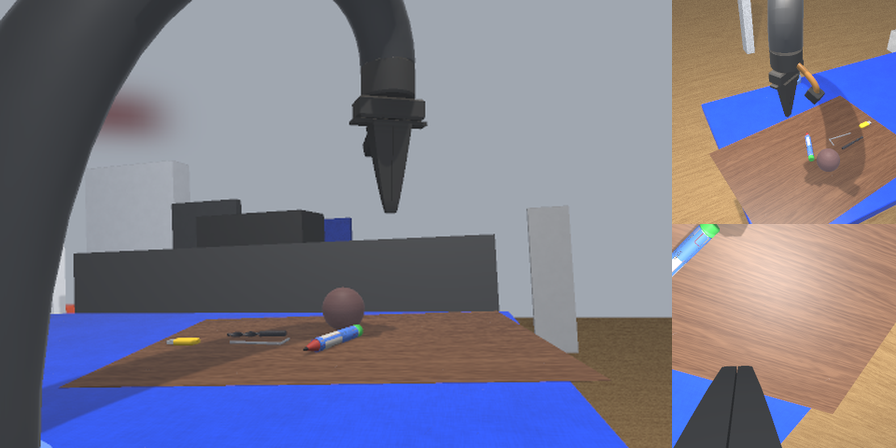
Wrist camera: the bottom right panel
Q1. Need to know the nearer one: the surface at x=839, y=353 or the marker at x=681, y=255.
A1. the marker at x=681, y=255

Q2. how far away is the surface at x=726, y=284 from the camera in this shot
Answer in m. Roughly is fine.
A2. 0.27 m

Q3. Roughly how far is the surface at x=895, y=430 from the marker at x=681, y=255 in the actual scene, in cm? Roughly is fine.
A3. 173 cm

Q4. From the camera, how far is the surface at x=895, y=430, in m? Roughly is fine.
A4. 1.61 m

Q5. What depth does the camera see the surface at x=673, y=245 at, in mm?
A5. 246 mm

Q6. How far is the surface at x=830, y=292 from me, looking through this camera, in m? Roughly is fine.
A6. 0.29 m

